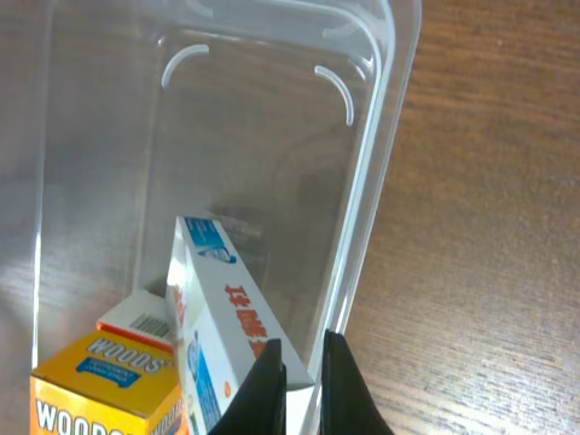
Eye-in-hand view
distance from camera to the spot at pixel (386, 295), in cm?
Approx. 21 centimetres.

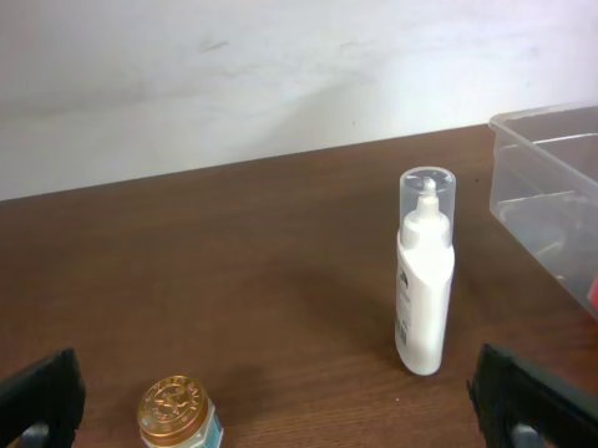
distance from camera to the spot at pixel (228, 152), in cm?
Approx. 62 centimetres.

